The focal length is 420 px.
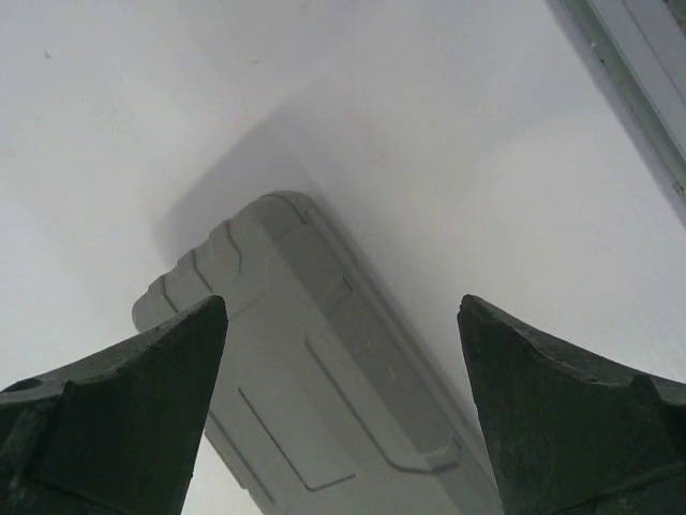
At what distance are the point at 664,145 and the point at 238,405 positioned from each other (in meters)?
0.22

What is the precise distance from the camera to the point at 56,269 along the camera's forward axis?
0.31 meters

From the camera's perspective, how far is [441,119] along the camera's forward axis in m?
0.19

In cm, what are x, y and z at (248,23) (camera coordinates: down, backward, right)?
(-12.0, -21.4, -5.1)

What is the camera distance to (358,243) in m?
0.22

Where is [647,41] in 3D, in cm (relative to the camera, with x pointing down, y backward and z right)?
(-8.6, -16.5, 12.0)

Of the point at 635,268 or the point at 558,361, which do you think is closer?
the point at 558,361

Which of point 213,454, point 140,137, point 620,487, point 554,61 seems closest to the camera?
point 620,487

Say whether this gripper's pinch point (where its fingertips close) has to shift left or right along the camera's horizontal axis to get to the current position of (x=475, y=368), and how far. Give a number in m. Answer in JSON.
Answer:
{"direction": "right", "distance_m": 0.043}

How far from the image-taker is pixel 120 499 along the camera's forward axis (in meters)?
0.08

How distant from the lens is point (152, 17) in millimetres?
231

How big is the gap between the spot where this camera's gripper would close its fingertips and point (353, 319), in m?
0.04

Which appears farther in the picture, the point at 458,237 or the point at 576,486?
the point at 458,237

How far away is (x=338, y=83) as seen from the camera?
0.21 meters

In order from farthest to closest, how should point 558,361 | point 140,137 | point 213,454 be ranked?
point 213,454 > point 140,137 > point 558,361

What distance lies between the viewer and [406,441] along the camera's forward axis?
18.4cm

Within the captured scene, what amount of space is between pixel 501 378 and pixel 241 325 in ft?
0.41

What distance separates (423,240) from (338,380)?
8.0 cm

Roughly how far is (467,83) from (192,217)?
0.17m

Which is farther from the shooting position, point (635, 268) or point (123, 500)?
point (635, 268)

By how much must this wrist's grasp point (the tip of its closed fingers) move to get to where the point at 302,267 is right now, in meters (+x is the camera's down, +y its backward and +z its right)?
(-0.012, -0.038, -0.018)

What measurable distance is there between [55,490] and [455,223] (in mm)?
178

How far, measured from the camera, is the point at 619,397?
0.215 feet

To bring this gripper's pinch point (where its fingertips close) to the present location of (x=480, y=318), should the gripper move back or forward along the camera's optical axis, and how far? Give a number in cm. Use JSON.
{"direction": "back", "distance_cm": 2.2}

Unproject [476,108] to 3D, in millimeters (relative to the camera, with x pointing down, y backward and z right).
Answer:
(-67, -188, 59)

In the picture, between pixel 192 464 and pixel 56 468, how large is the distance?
0.200ft

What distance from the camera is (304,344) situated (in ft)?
0.62
